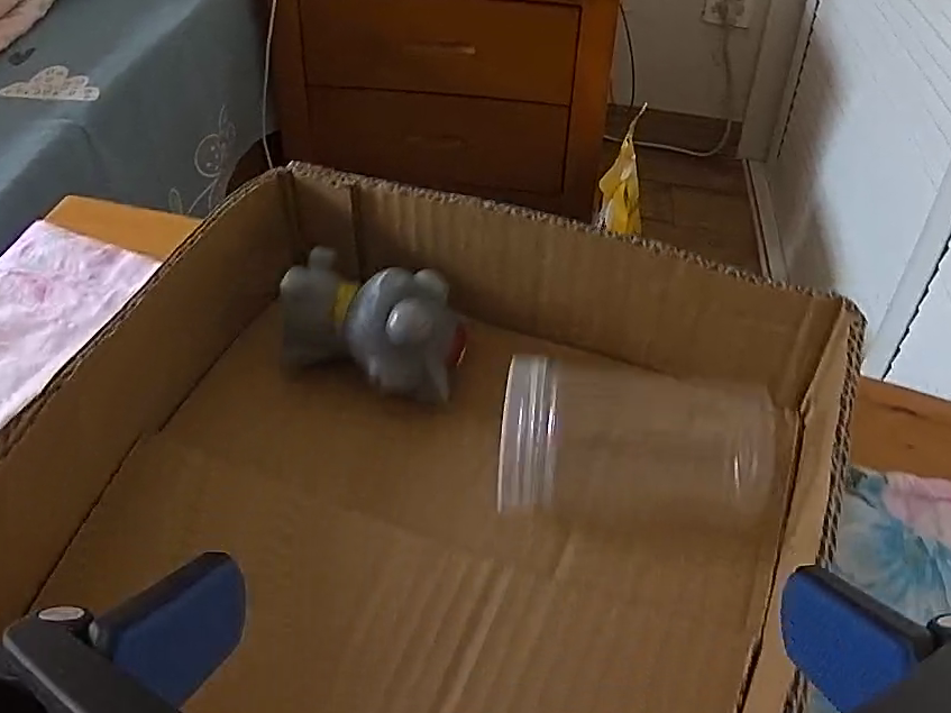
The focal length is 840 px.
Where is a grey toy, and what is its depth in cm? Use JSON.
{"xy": [398, 325], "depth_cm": 31.0}
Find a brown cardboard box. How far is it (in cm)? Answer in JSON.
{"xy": [429, 639], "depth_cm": 26.3}
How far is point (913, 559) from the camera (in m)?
0.303
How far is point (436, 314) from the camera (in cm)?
31.9
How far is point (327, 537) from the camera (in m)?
0.288
